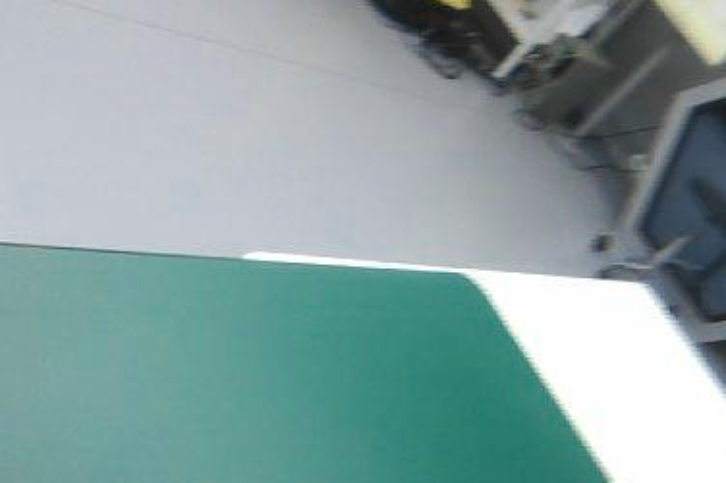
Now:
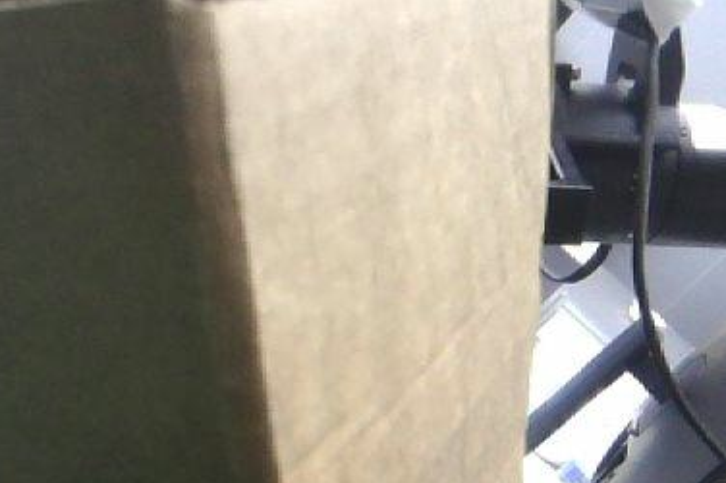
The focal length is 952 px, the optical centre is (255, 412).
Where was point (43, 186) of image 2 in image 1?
out of view
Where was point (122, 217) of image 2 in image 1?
out of view
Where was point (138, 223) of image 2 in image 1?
out of view
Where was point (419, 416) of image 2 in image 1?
out of view
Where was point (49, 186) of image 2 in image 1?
out of view
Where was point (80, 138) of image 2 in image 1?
out of view
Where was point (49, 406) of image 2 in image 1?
out of view
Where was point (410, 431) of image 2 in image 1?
out of view
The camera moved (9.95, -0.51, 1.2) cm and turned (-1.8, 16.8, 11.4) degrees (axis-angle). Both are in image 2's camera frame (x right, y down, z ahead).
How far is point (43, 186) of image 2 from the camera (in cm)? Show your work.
Match in image 1: out of view, so can't triangulate
Estimated depth ≈ 9.1 cm
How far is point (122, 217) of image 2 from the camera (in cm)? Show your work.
Match in image 1: out of view, so can't triangulate
Estimated depth ≈ 8.8 cm
